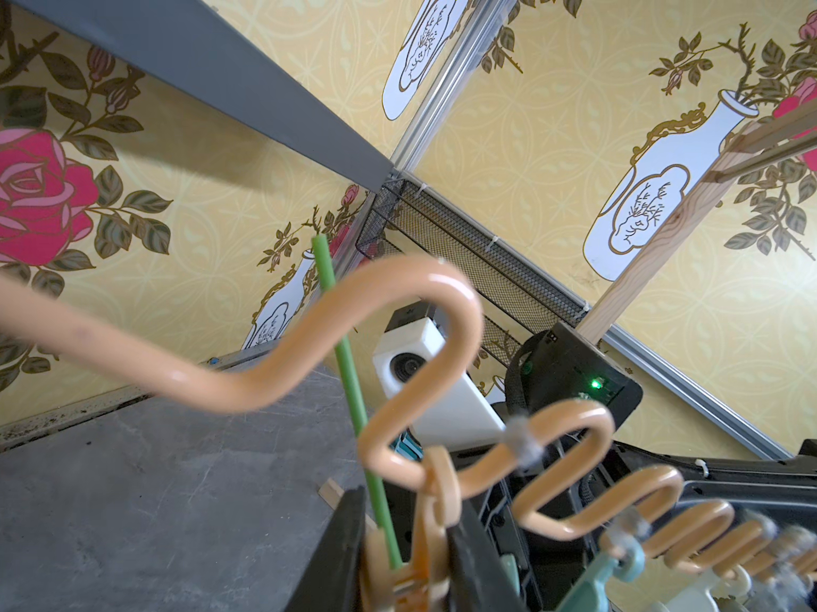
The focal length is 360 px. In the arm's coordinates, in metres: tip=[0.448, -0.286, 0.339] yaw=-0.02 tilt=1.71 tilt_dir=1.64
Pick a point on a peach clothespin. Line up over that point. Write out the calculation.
Peach clothespin: pixel (418, 574)
Going straight down, the gripper lands: below the image
Error right in the image ≈ 0.003 m
Error up in the image ≈ -0.018 m (measured in the arm's xy plane; from this camera angle, the point appears above the landing spot)
Image right, in the arm's axes = (cos(yaw), sin(yaw)) = (cos(-0.02), sin(-0.02)) = (1.000, -0.020)
Image up, in the arm's axes = (-sin(yaw), cos(yaw)) = (0.020, 1.000)
Move = error right · image right + error up · image up = 0.003 · (1.000, -0.020) + (-0.018) · (0.020, 1.000) = (0.003, -0.018) m
Goal = tip + move = (0.448, -0.286) + (0.003, -0.018) = (0.451, -0.304) m
Distance to move = √(0.003² + (-0.018)²) = 0.018 m
Lined up to begin with (within 0.02 m)? 0.018 < 0.02, so yes
